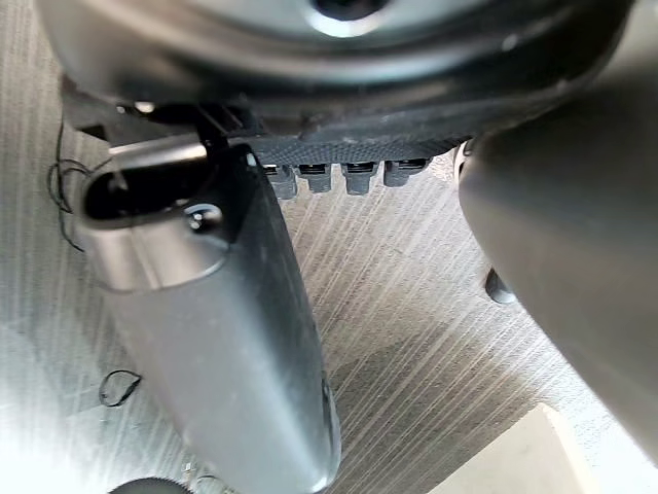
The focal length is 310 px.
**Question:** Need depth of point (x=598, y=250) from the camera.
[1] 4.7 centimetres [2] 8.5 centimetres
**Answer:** 2

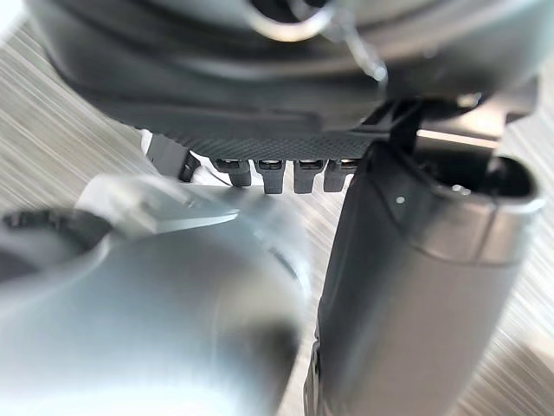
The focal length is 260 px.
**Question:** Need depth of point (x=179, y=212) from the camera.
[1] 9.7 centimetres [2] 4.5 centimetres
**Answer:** 1

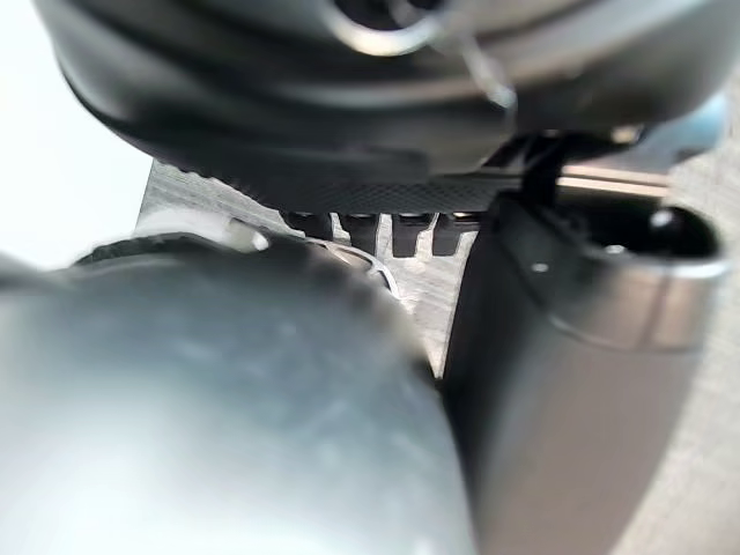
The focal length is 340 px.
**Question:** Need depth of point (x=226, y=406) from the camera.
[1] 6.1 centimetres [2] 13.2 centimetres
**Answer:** 1

